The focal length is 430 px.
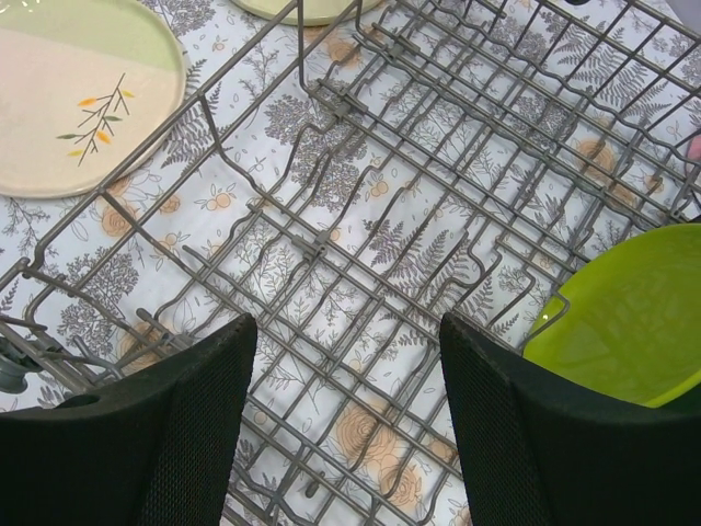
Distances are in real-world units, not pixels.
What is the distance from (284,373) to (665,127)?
414mm

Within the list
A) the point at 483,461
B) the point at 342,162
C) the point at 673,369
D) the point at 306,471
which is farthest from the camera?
the point at 342,162

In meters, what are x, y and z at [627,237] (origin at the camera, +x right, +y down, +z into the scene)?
(0.237, -0.026, 0.366)

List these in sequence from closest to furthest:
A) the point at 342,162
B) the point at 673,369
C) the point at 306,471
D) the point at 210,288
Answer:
the point at 673,369 < the point at 306,471 < the point at 210,288 < the point at 342,162

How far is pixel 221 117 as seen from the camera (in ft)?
1.223

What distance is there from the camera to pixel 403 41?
1.311ft

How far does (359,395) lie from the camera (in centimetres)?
31.3

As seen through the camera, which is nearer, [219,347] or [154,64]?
[219,347]

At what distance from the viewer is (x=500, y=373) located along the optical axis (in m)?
0.091

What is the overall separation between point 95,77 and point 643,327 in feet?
1.527

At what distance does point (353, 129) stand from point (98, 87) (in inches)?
8.68

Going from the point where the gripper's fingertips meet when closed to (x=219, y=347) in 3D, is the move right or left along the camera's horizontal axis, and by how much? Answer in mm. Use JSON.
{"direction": "left", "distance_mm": 32}

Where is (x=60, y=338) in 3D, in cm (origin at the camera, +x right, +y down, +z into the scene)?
(-21.2, 5.1, 31.1)

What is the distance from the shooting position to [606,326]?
297mm

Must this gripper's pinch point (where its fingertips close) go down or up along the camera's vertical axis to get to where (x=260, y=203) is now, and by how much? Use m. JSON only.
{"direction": "up", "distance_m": 0.070}

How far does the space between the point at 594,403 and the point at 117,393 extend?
0.086 m

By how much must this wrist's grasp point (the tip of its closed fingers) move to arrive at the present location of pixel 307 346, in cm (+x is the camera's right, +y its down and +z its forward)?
(-3.1, 3.9, 17.1)

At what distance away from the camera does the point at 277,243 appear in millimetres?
342

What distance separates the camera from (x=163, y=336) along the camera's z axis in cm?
28.5

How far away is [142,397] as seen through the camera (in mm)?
78

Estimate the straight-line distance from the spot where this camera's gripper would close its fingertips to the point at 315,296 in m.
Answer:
0.185

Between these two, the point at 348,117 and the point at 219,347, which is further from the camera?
the point at 348,117

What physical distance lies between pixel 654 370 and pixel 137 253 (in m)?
0.365

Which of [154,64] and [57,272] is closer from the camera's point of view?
[57,272]

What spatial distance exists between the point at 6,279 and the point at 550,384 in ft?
0.856

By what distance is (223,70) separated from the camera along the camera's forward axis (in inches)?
10.70

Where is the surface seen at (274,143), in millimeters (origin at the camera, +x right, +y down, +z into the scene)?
(-66, -107, 369)
